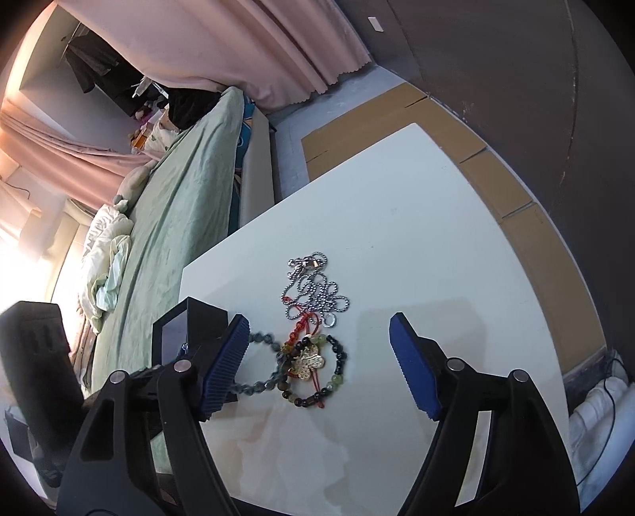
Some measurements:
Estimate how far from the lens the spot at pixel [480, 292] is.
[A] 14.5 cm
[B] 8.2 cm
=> [A] 14.5 cm
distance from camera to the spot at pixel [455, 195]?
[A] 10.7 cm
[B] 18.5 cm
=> [B] 18.5 cm
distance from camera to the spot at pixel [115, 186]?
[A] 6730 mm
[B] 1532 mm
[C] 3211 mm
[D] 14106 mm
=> [B] 1532 mm
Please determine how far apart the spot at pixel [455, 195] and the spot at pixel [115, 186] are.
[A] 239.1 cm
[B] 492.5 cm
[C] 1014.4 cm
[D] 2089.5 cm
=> [A] 239.1 cm
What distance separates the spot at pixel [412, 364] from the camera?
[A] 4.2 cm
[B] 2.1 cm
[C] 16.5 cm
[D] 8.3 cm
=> [D] 8.3 cm
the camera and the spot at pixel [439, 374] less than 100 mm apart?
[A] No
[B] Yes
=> [B] Yes
